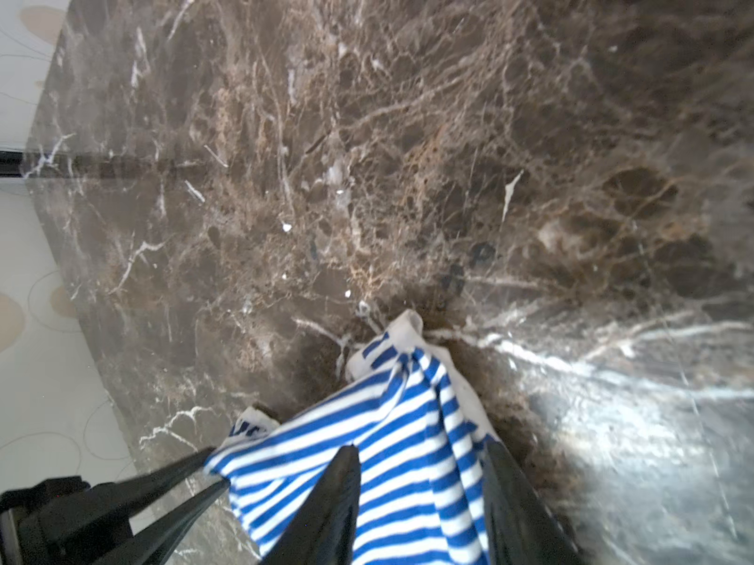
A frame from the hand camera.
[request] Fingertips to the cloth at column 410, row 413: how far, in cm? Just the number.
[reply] 5.1
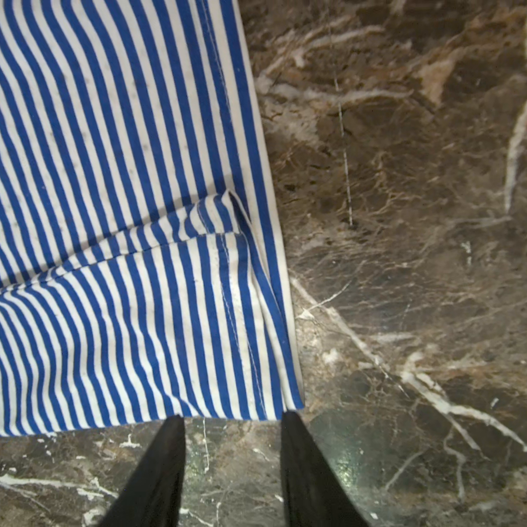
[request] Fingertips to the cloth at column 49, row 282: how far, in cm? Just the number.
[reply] 12.7
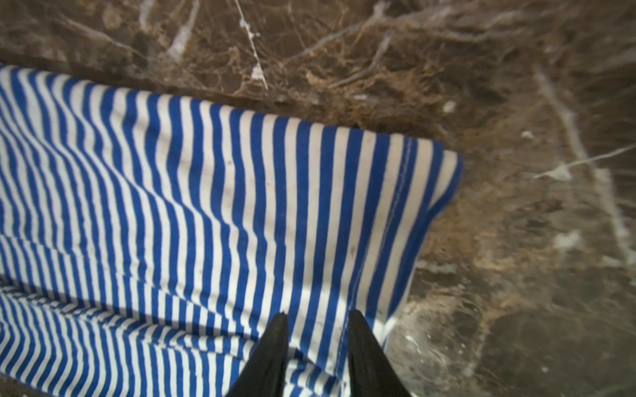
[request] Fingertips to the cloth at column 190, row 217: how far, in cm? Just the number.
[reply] 7.7
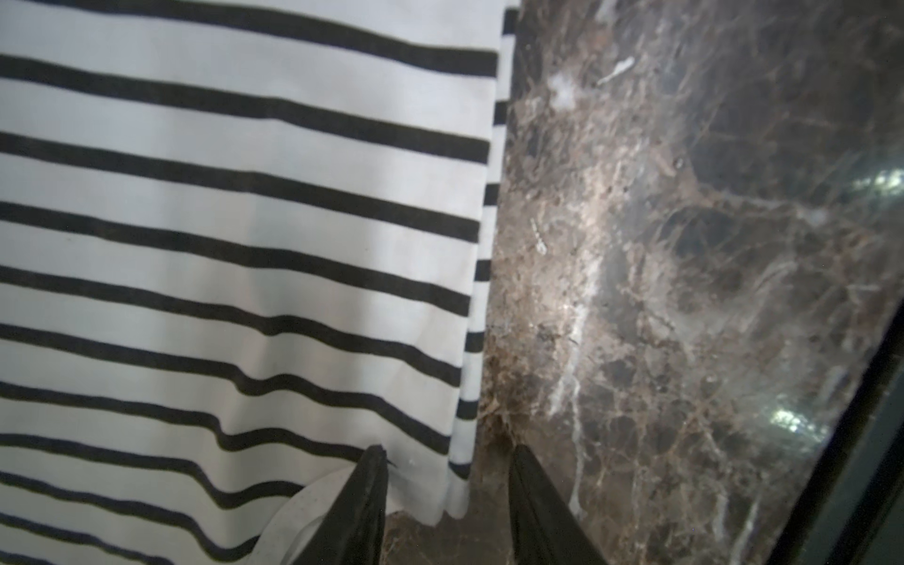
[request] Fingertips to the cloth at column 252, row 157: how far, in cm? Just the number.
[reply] 9.6
